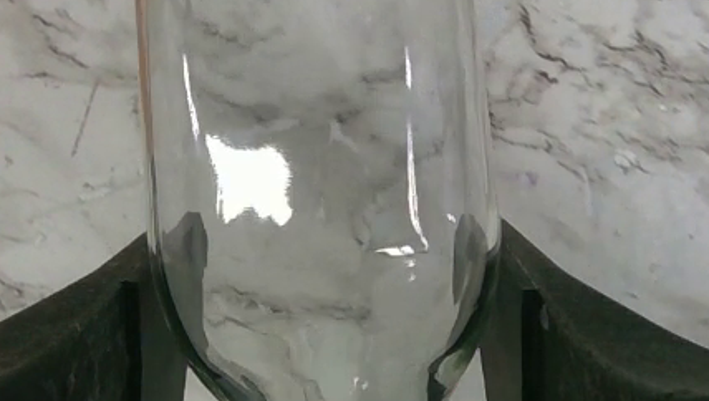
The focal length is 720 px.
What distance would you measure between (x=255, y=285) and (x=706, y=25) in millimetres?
192

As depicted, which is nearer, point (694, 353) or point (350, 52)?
point (694, 353)

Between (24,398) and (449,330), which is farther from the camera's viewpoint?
(449,330)

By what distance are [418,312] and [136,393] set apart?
43 mm

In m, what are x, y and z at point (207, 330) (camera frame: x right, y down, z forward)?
(-0.023, 0.021, 0.117)

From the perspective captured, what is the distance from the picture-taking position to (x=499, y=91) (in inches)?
9.73

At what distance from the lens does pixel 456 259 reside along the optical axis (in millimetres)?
118

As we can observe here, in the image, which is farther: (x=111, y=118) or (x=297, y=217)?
(x=111, y=118)

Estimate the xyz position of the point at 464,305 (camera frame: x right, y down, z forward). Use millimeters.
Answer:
(18, 17, 118)

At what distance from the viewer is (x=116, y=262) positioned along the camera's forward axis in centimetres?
11.9

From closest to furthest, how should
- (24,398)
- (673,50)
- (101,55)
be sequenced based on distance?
(24,398) → (673,50) → (101,55)

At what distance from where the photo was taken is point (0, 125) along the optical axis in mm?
279

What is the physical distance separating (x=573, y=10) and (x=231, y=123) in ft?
0.55

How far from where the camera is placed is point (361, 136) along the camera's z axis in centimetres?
11.4

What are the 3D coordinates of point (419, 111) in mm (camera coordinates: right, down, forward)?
(11, -14, 115)

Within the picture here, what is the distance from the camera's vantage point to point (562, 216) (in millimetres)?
248

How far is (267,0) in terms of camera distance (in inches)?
4.49

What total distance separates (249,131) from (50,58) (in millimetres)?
193

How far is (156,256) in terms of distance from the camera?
122mm

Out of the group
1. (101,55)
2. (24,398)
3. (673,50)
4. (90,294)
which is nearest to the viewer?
(24,398)

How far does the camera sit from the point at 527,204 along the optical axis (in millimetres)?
250

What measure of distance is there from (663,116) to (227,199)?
0.585 ft

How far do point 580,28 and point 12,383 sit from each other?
216mm
